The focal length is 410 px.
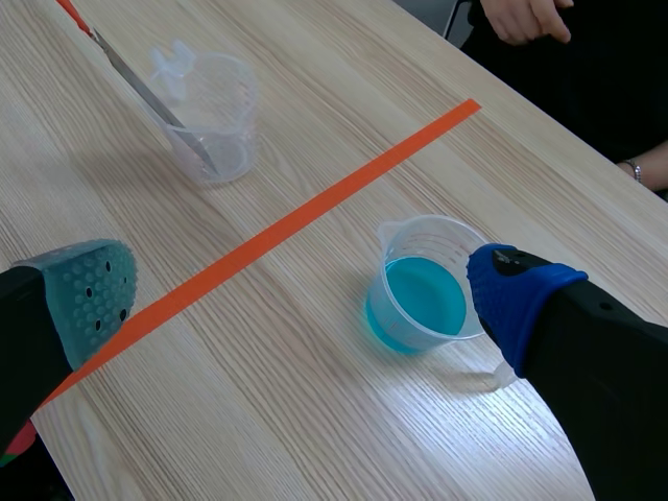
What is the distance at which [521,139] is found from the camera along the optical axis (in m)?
0.48

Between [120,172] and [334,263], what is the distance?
22.5 centimetres

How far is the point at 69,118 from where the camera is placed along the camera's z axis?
0.41 metres

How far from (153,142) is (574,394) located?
430mm

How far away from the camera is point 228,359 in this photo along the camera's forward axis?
32.2 cm

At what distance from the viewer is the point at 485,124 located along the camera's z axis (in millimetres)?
485

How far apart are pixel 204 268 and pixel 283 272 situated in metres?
0.07

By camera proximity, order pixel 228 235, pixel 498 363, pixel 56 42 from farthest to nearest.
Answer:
1. pixel 56 42
2. pixel 228 235
3. pixel 498 363

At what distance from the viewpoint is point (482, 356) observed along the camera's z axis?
350 millimetres

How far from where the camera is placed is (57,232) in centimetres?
35.4

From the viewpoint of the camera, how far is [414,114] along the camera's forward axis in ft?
1.57

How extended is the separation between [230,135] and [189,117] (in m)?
0.12

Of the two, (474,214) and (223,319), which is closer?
(223,319)

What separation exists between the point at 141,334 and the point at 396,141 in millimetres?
318

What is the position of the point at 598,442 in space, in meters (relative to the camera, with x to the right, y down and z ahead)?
(0.046, 0.035, 0.072)

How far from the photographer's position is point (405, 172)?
1.427ft

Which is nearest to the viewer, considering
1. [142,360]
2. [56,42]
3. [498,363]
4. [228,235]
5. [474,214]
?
[142,360]

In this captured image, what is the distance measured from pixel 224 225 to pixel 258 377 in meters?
0.14

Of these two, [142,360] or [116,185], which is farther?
[116,185]

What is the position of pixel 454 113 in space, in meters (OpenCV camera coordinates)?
(0.137, -0.162, 0.487)

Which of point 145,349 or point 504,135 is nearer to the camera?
point 145,349

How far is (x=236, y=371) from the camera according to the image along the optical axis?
0.32 metres

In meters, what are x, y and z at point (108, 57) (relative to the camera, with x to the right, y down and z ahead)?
(-0.261, -0.214, 0.453)
